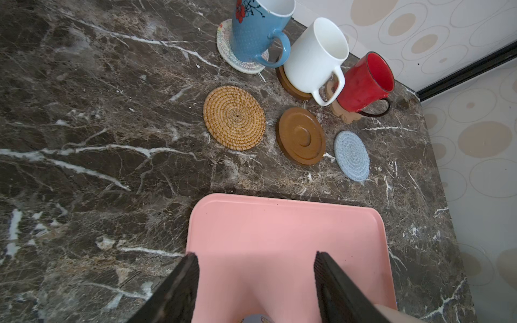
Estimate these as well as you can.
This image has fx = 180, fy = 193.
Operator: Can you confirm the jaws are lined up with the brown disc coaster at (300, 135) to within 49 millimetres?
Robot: no
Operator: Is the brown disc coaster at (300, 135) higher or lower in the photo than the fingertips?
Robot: The brown disc coaster at (300, 135) is higher in the photo.
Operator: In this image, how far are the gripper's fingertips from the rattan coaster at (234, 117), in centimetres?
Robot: Estimated at 23.7 centimetres.
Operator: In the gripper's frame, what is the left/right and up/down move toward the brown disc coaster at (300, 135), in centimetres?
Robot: Shift 8.9 centimetres right and 2.5 centimetres down.
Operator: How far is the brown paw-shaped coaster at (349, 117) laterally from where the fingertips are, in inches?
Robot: Around 8.9 inches right.
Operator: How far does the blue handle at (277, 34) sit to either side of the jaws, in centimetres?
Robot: Around 3.4 centimetres right.
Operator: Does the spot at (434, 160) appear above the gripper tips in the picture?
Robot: Yes.
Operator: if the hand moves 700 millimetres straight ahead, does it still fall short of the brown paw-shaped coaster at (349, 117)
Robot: no
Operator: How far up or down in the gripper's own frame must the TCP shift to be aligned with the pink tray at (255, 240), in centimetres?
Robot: Shift 12.4 centimetres down.
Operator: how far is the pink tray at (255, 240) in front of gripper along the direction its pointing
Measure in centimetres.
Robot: About 12.5 centimetres.
